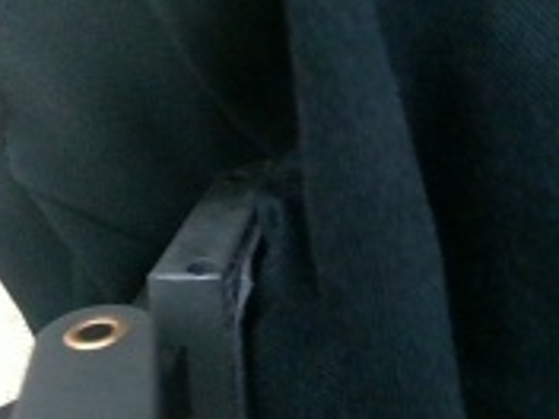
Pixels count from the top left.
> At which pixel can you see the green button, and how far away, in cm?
not in the image
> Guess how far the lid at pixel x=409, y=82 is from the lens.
not found
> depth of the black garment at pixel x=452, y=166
7.1 cm
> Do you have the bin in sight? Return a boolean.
false
